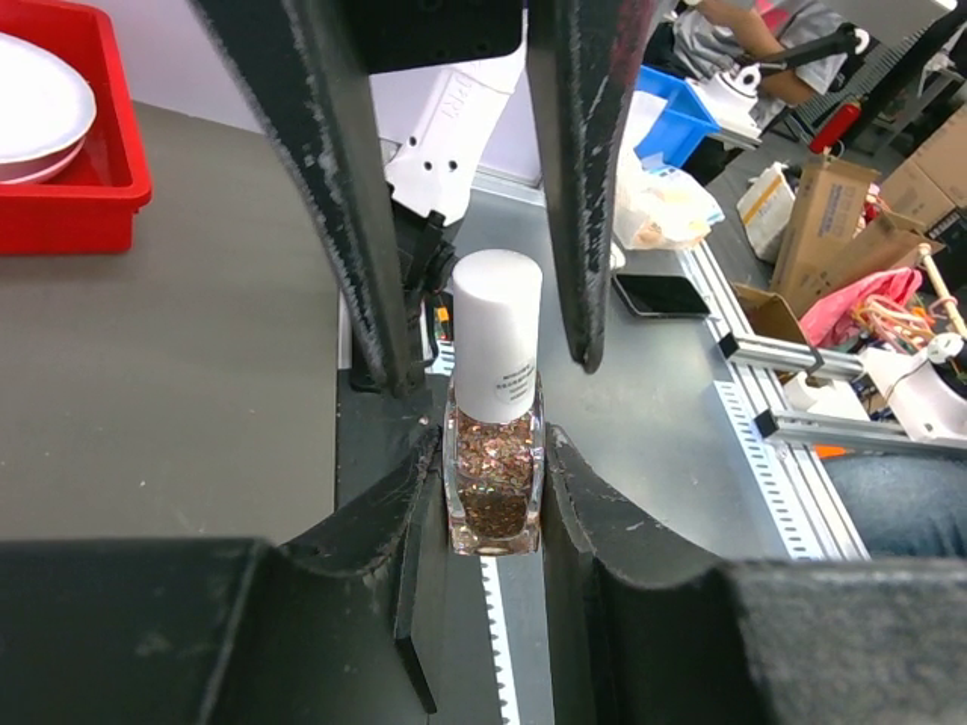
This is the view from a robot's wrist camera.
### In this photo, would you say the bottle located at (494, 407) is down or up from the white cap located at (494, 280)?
Down.

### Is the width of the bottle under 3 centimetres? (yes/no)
Yes.

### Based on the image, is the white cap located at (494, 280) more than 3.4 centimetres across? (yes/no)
No.

